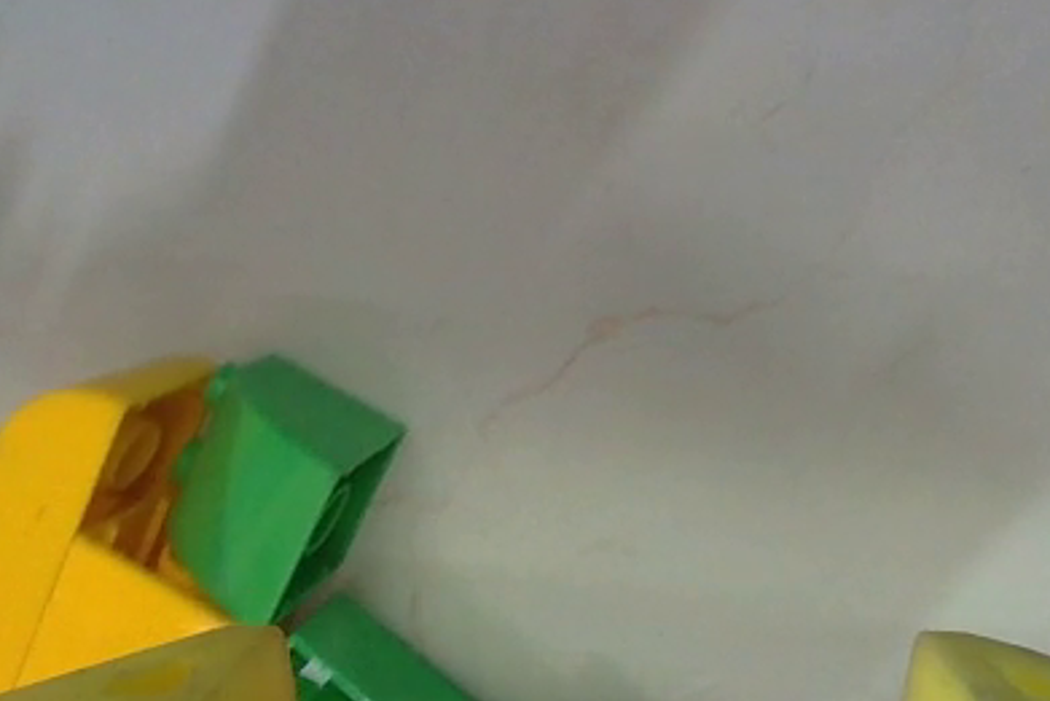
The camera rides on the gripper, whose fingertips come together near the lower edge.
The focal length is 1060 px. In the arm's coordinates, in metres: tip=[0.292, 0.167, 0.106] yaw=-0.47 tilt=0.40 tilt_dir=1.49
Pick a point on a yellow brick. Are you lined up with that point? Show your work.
Yellow brick: pixel (68, 519)
Spot straight below the gripper: (682, 446)
Error right in the picture ≈ -0.097 m
Error up in the picture ≈ -0.009 m
Picture right, in the arm's axes = (cos(yaw), sin(yaw)) = (cos(-0.47), sin(-0.47)) = (0.892, -0.453)
Picture up, in the arm's axes = (-sin(yaw), cos(yaw)) = (0.453, 0.892)
Move = error right × picture right + error up × picture up = -0.097 × (0.892, -0.453) + (-0.009) × (0.453, 0.892) = (-0.091, 0.036) m
Target = tip + move = (0.292, 0.167) + (-0.091, 0.036) = (0.201, 0.203) m
Distance to move = √((-0.091)² + 0.036²) = 0.098 m
Lined up (within 0.02 m)? 0.098 ≥ 0.02, so no
